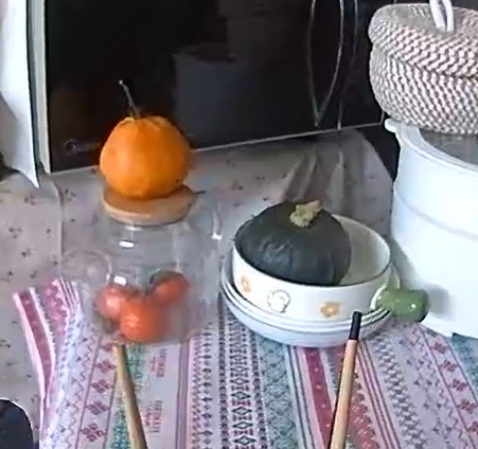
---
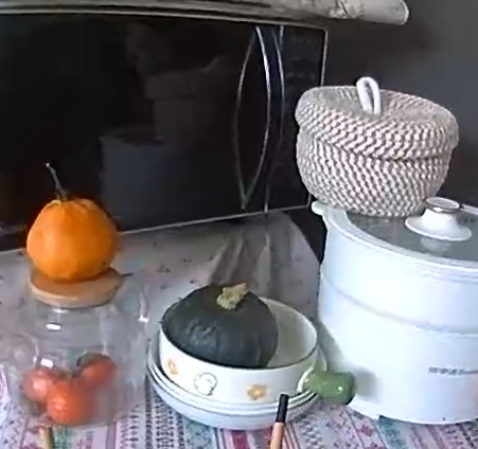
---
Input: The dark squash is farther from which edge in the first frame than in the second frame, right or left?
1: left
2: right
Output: 1: left
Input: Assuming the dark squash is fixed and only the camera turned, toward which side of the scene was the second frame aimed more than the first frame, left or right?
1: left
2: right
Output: 2: right
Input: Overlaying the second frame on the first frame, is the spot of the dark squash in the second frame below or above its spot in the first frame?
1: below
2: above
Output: 1: below
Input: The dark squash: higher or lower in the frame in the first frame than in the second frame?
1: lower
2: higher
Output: 2: higher
